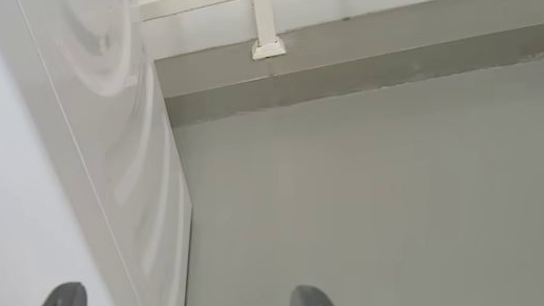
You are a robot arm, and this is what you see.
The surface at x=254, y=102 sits 1.088 metres from the camera.
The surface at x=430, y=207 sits 0.772 metres from the camera.
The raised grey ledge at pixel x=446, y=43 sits 1.075 metres from the camera.
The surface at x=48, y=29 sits 0.356 metres from the camera.
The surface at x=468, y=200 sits 0.772 metres from the camera.
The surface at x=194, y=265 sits 0.730 metres from the camera.
